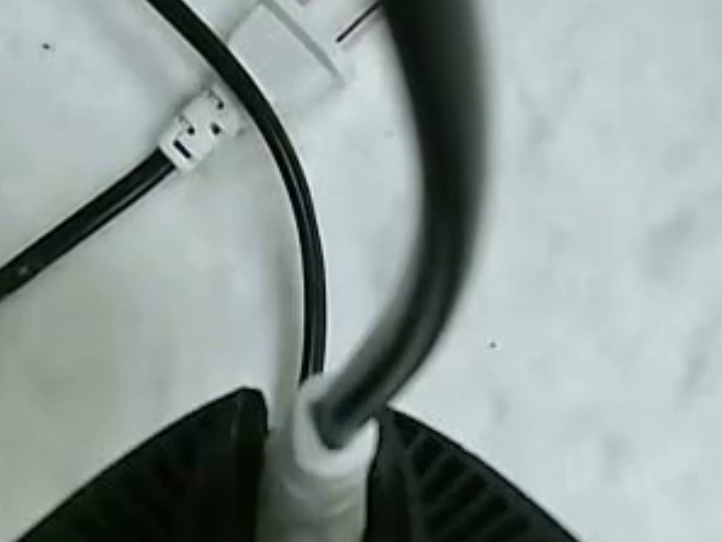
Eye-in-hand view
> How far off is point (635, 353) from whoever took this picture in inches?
Approx. 8.1 inches
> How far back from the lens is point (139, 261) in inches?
Approx. 8.2 inches
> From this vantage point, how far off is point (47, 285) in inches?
Approx. 8.2 inches
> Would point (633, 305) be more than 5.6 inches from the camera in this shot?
Yes
